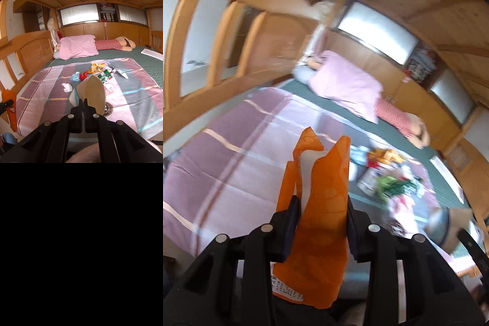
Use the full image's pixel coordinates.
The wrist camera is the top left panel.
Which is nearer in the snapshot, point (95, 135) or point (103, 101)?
point (103, 101)

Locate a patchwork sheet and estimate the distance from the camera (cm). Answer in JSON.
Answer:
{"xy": [141, 98], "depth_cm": 28.8}

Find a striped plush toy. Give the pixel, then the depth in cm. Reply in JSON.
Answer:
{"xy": [114, 45], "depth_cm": 96.4}

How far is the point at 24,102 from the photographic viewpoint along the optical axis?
402 mm

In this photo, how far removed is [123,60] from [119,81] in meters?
0.340

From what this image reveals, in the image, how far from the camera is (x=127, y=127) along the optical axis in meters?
0.055

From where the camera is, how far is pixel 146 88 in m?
0.321

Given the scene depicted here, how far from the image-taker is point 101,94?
0.183m

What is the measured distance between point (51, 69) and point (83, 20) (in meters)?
1.158

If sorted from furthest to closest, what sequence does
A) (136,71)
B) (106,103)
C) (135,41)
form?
1. (135,41)
2. (136,71)
3. (106,103)

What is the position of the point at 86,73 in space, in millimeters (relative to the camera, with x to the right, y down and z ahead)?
(32, -49, 467)

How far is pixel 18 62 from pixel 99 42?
104.4 cm

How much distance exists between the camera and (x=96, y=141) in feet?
0.649

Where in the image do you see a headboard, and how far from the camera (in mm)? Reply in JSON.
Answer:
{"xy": [31, 52], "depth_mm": 627}

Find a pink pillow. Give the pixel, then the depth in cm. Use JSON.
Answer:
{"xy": [78, 47], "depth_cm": 89.6}

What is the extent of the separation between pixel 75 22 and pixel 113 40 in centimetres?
79.4

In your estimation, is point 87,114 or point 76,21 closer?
point 87,114

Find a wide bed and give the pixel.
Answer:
(159, 70)

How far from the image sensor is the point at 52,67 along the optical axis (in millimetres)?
797

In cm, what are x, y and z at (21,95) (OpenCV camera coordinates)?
(-44.5, 10.7, 44.0)

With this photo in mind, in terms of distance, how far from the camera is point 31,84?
55.2cm
